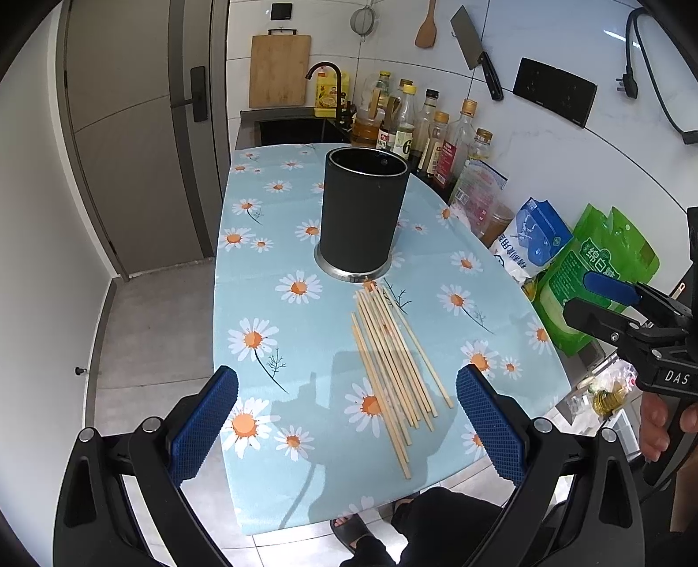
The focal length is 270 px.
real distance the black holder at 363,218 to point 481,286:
240 mm
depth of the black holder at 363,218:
327 mm
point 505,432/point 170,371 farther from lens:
point 170,371
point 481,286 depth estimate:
421 mm
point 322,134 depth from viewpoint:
1143 mm
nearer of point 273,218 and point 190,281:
point 273,218
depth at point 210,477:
778 mm
